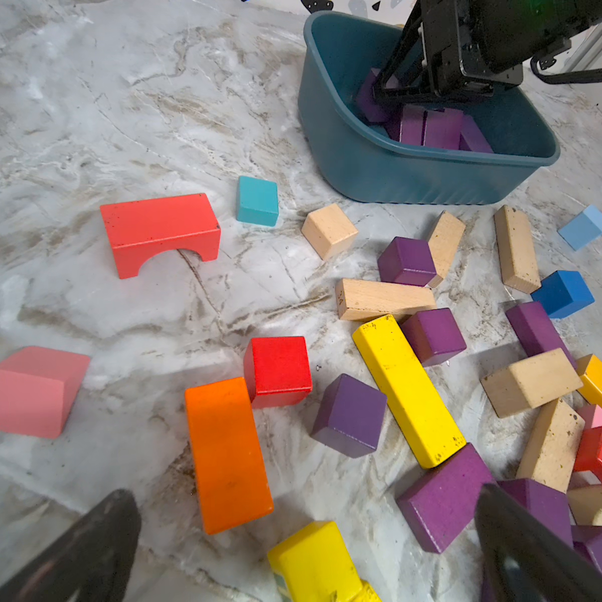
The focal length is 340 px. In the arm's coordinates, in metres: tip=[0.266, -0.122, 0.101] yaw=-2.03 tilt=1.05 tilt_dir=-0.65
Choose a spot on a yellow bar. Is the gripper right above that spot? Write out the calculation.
Yellow bar: at (407, 388)
Where the gripper would land: (265, 509)
Error right in the picture ~ 0.087 m
Error up in the picture ~ 0.062 m
Picture right, in the arm's axes = (cos(yaw), sin(yaw)) = (cos(-2.03), sin(-2.03)) = (-0.443, -0.896)
Picture up, in the arm's axes = (-sin(yaw), cos(yaw)) = (0.896, -0.443)
Move = error right * picture right + error up * picture up = 0.087 * (-0.443, -0.896) + 0.062 * (0.896, -0.443) = (0.017, -0.105) m
New position = tip + move = (0.266, -0.122) + (0.017, -0.105) = (0.283, -0.227) m
Length of the move = sqrt(0.017**2 + (-0.105)**2) = 0.106 m
Lined up (within 0.02 m)? 0.106 >= 0.02, so no
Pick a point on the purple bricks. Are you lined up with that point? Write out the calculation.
Purple bricks: at (349, 414)
Where the gripper would land: (265, 509)
Error right in the picture ~ 0.044 m
Error up in the picture ~ 0.042 m
Picture right, in the arm's axes = (cos(yaw), sin(yaw)) = (cos(-2.03), sin(-2.03)) = (-0.443, -0.896)
Picture up, in the arm's axes = (-sin(yaw), cos(yaw)) = (0.896, -0.443)
Move = error right * picture right + error up * picture up = 0.044 * (-0.443, -0.896) + 0.042 * (0.896, -0.443) = (0.018, -0.058) m
New position = tip + move = (0.266, -0.122) + (0.018, -0.058) = (0.284, -0.180) m
Length of the move = sqrt(0.018**2 + (-0.058)**2) = 0.061 m
Lined up (within 0.02 m)? 0.061 >= 0.02, so no
